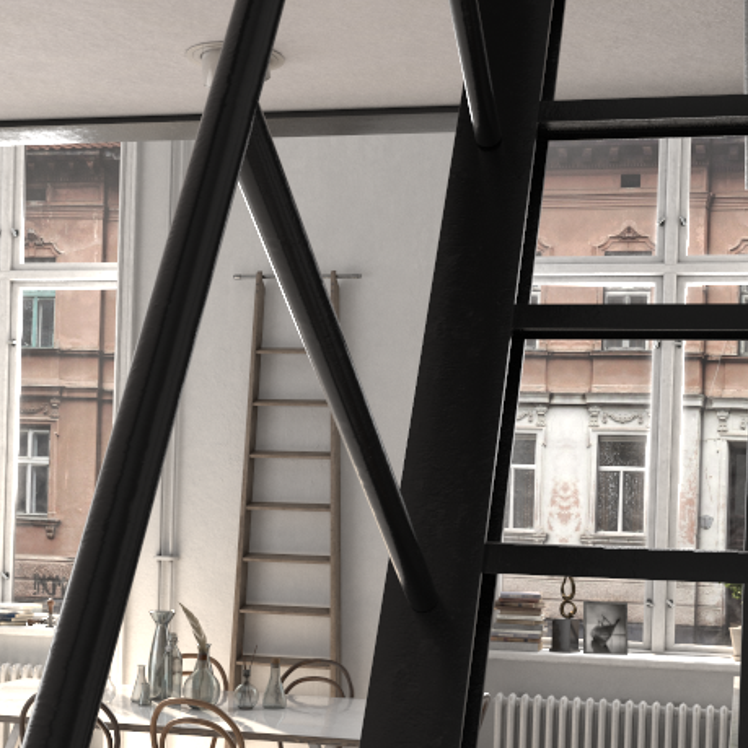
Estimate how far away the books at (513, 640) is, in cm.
726.3
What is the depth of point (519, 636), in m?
7.252
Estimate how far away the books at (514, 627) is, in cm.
727.6
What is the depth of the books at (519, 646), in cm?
726.5
